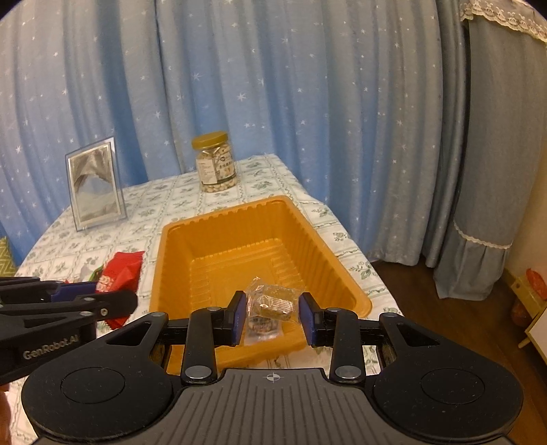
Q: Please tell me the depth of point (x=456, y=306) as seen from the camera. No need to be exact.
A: 106 centimetres
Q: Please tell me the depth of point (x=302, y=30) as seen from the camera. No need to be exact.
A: 69 centimetres
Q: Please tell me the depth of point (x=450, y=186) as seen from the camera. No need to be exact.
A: 100 centimetres
